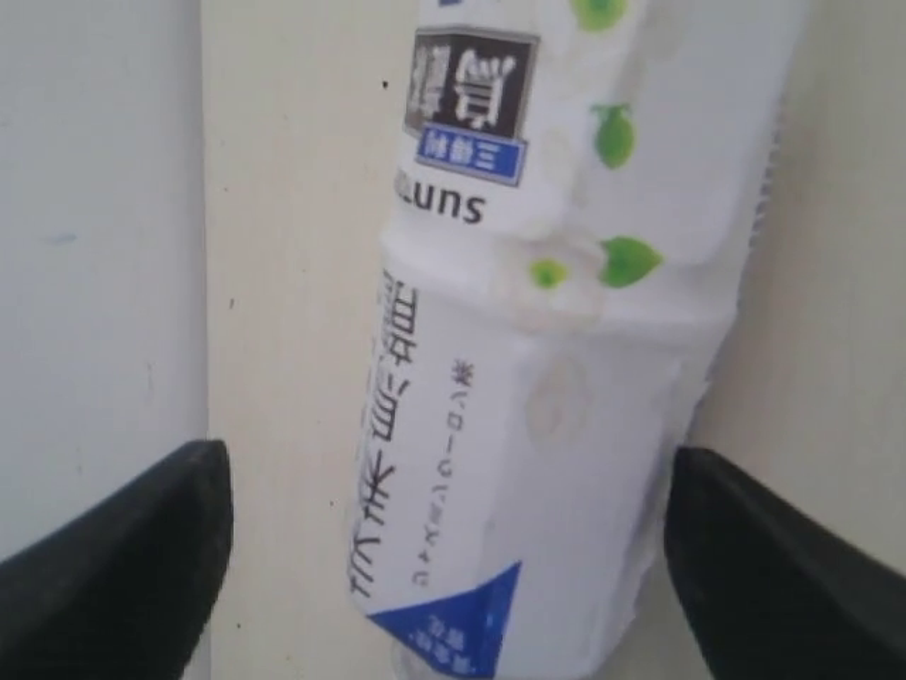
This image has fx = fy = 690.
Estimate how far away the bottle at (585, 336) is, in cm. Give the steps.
True size: about 5.4 cm
Edge pixels: (379, 301), (714, 359)
Size in the image = sqrt((714 - 379)^2 + (359 - 301)^2) = 340 px
Depth = focal length * true size / size in the image = 690 * 5.4 / 340 = 11.0 cm
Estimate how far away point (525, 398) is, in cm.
10.2
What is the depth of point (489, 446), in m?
0.106
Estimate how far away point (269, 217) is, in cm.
22.3
